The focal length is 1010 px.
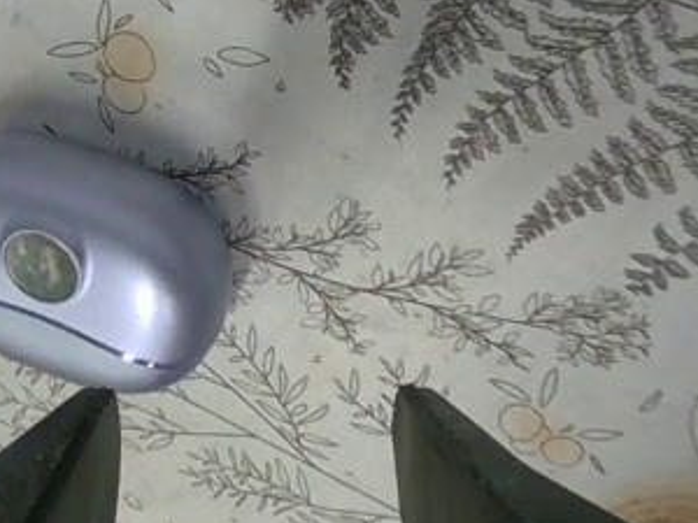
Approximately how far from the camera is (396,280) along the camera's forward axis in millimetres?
196

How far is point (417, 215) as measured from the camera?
18.7 cm

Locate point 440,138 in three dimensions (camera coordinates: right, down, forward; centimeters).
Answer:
(1.5, -2.1, 17.8)

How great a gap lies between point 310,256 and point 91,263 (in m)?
0.044

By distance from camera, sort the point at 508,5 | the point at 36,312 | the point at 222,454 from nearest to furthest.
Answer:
the point at 508,5 → the point at 36,312 → the point at 222,454

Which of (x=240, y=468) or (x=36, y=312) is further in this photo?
(x=240, y=468)

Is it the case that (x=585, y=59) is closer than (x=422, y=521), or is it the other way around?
(x=422, y=521)

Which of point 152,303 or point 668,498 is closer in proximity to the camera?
point 152,303

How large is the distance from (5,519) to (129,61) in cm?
11.2

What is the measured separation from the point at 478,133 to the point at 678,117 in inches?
1.26

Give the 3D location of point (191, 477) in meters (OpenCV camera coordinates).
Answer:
(-0.038, 0.052, 0.238)

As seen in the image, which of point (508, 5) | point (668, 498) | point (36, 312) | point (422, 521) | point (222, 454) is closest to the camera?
point (422, 521)

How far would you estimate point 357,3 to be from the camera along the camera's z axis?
0.169 m

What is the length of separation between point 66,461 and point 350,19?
0.307 ft

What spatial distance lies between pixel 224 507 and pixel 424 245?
9.2 centimetres

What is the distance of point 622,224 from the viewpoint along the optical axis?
0.179m

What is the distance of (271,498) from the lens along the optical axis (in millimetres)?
236

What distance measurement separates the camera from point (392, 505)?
0.228 m

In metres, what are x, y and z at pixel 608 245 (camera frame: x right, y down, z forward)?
(0.045, -0.003, 0.182)

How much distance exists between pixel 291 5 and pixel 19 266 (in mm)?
67

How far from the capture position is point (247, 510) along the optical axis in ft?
0.786

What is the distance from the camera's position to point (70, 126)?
193mm

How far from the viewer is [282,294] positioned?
20.3 cm
